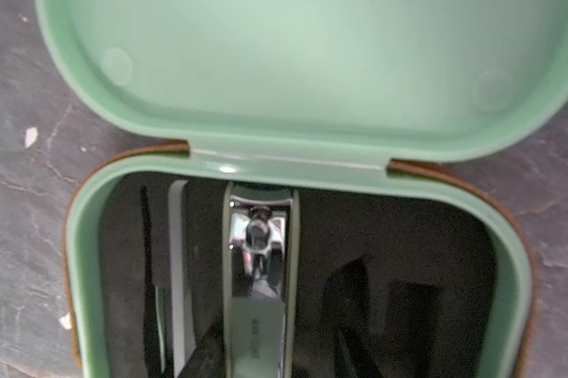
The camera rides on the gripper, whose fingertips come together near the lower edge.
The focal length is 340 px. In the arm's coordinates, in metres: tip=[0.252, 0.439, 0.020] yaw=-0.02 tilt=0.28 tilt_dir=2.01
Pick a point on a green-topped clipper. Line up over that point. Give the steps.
Green-topped clipper: at (260, 291)
Where the gripper would land: (284, 358)
Offset right in the picture ~ -0.005 m
Offset up in the picture ~ 0.024 m
Picture right, in the arm's axes = (cos(yaw), sin(yaw)) = (cos(-0.02), sin(-0.02)) = (1.000, -0.020)
Picture up, in the arm's axes = (-sin(yaw), cos(yaw)) = (0.020, 1.000)
Move = offset right * picture right + offset up * picture up = -0.005 * (1.000, -0.020) + 0.024 * (0.020, 1.000) = (-0.005, 0.024) m
New position = tip + move = (0.252, 0.439) + (-0.005, 0.024) = (0.247, 0.463) m
Length of the move = sqrt((-0.005)**2 + 0.024**2) = 0.025 m
Lined up already (within 0.02 m)? 0.025 >= 0.02, so no
